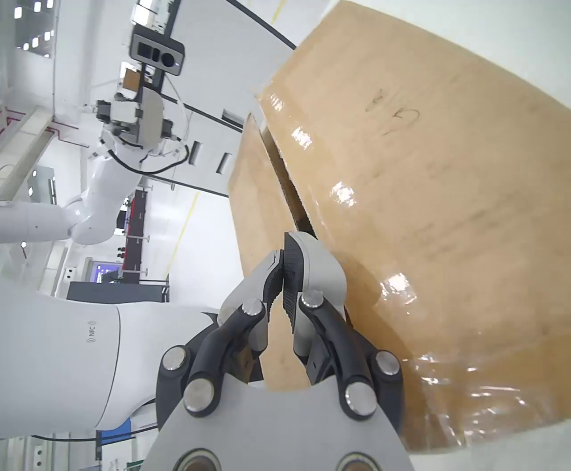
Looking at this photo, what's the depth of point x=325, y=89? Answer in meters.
0.181 meters
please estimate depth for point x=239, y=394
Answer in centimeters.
6.0 centimeters
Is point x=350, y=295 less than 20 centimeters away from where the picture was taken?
yes
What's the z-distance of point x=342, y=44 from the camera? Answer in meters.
0.175 meters
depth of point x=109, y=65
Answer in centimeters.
384.7 centimeters
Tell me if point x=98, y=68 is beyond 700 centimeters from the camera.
no
